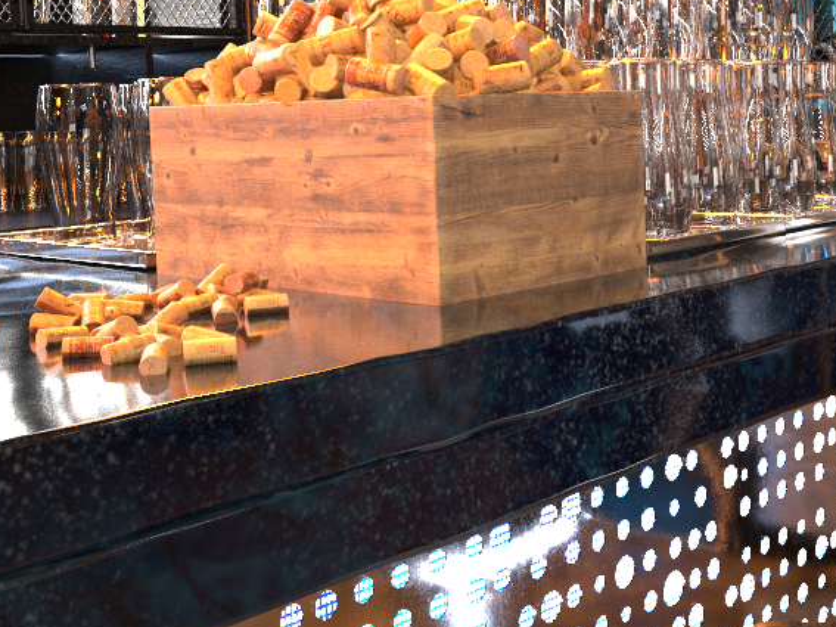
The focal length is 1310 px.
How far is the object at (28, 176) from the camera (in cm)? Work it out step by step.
Edge pixels: (19, 131), (33, 210)
Physical span ≈ 23.4 cm
Span in pixels = sqrt((33 - 19)^2 + (210 - 131)^2) = 80 px
Distance = focal length * physical span / span in pixels = 1310 * 23.4 / 80 = 383.2 cm
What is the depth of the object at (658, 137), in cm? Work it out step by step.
Edge pixels: (649, 59), (667, 236)
Physical span ≈ 20.0 cm
Span in pixels = sqrt((667 - 649)^2 + (236 - 59)^2) = 178 px
Distance = focal length * physical span / span in pixels = 1310 * 20.0 / 178 = 147.2 cm
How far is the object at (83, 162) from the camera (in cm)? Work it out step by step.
Edge pixels: (73, 84), (81, 223)
Physical span ≈ 18.1 cm
Span in pixels = sqrt((81 - 73)^2 + (223 - 84)^2) = 139 px
Distance = focal length * physical span / span in pixels = 1310 * 18.1 / 139 = 170.6 cm
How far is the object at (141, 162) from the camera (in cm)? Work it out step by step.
Edge pixels: (147, 78), (147, 229)
Physical span ≈ 19.4 cm
Span in pixels = 229 - 78 = 151 px
Distance = focal length * physical span / span in pixels = 1310 * 19.4 / 151 = 168.3 cm
